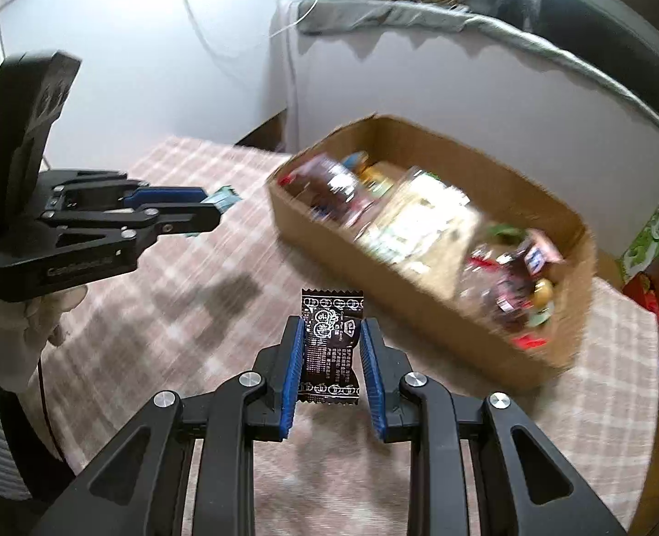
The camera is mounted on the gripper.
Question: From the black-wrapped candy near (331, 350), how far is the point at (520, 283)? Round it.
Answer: My estimate is 6 inches.

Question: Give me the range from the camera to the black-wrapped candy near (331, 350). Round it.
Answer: Its depth is about 5 inches.

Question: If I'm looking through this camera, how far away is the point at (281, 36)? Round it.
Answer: Roughly 22 inches.

